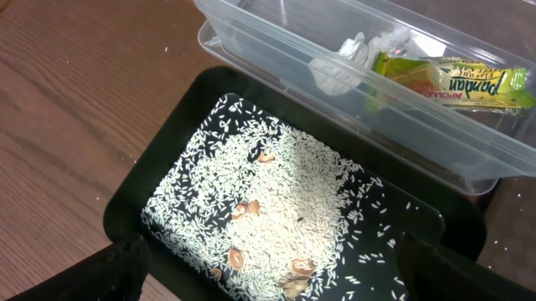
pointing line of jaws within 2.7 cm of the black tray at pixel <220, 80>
nope
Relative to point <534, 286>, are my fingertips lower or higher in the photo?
higher
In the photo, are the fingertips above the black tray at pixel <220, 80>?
nope
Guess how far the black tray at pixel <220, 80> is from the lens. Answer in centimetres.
27.3
